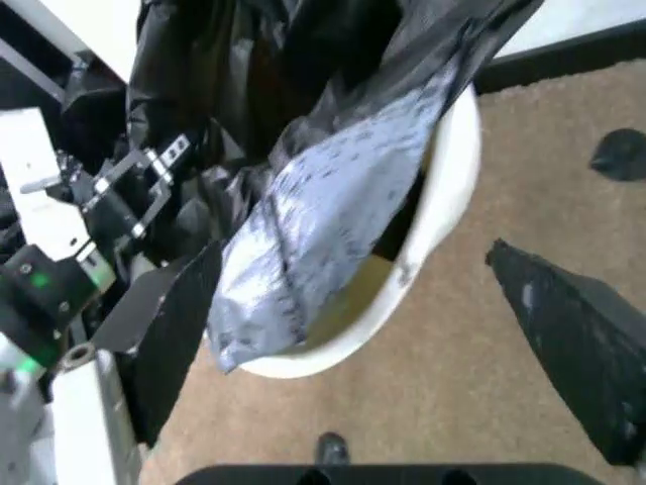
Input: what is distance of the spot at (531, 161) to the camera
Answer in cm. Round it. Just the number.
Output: 51
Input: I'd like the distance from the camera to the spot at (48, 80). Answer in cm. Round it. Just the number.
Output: 104
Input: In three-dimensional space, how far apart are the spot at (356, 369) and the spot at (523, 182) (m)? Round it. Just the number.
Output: 0.35
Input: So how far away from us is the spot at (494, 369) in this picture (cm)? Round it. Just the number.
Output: 46
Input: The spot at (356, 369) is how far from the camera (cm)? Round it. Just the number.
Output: 56
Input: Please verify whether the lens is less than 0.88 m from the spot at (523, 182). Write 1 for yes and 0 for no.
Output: 1
